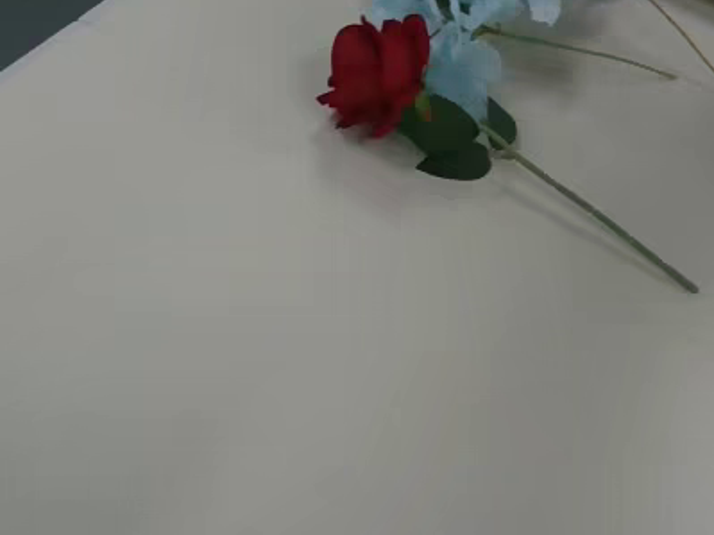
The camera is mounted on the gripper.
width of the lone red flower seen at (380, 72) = 0.06 m
